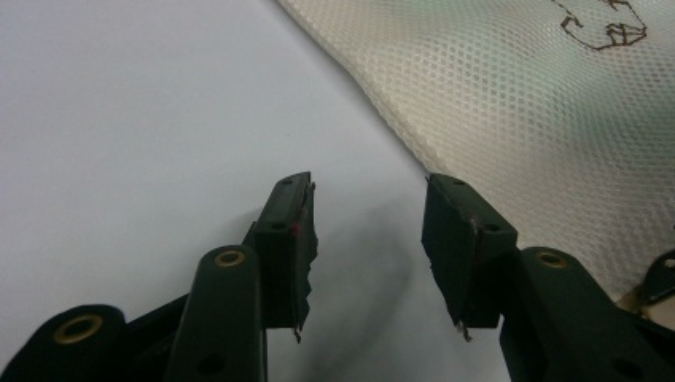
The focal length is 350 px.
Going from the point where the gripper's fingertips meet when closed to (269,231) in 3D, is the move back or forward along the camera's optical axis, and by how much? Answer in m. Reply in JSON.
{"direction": "back", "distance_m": 0.041}

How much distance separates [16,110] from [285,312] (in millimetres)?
141

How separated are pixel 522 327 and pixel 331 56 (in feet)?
0.469

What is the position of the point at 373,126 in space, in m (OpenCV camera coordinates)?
(0.015, -0.028, 0.147)

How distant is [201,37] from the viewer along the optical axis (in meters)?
0.166

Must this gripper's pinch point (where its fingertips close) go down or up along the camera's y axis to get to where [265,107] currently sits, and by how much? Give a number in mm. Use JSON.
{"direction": "up", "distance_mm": 43}

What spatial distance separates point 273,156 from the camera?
135mm

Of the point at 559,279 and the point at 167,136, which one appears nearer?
the point at 559,279

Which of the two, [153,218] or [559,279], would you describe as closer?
[559,279]

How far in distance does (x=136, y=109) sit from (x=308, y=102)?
2.77 inches

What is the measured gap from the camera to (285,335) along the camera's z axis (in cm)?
10.3

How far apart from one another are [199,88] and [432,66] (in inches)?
4.10

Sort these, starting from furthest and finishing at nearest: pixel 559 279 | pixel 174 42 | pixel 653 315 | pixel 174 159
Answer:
pixel 174 42 → pixel 174 159 → pixel 653 315 → pixel 559 279

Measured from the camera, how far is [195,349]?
0.165 feet

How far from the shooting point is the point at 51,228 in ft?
0.367

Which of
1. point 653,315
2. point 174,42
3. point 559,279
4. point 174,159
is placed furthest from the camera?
point 174,42

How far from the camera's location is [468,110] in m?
0.151

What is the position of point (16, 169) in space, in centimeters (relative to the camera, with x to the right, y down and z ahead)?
(-11.4, -0.8, 12.1)

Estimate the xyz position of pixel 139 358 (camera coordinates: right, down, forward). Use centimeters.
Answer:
(-3.6, 3.0, 6.2)

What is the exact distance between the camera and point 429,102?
15.1cm

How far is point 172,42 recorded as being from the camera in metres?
0.163

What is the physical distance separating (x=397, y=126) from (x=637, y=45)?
0.489 ft

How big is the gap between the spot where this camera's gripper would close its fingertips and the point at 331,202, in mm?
18

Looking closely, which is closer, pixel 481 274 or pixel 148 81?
pixel 481 274

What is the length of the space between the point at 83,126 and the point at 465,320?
0.490ft

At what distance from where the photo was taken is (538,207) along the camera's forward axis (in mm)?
133

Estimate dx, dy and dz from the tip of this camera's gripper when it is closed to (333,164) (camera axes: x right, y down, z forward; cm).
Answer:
(-1.1, -1.8, 2.2)
